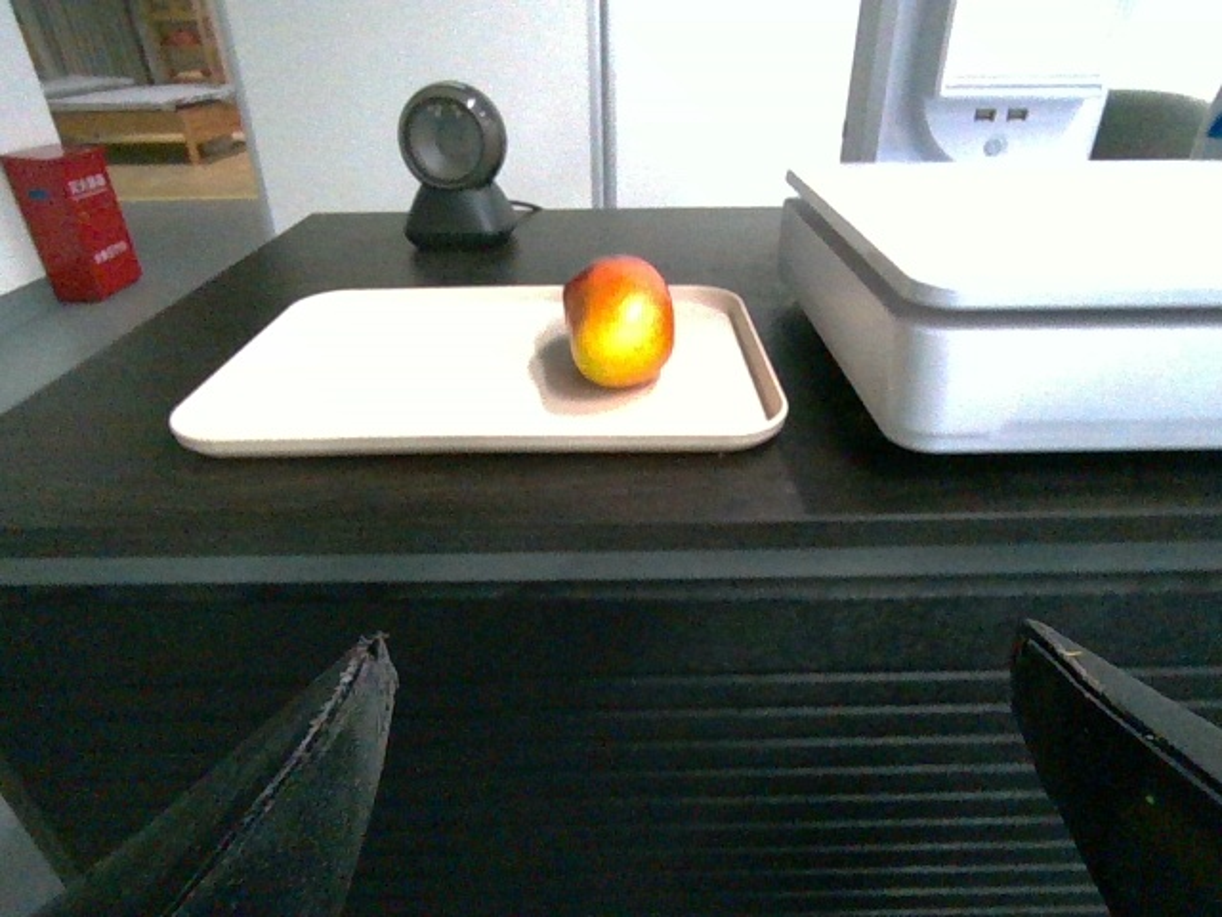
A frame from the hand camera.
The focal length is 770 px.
Estimate how far from the lens the mango at (621, 318) is. Measure in centimetres. Digits only.
Answer:
39.3
I'm curious how wide the mango at (621, 318) is. Measure in centimetres. Digits only.
Answer:
5.7
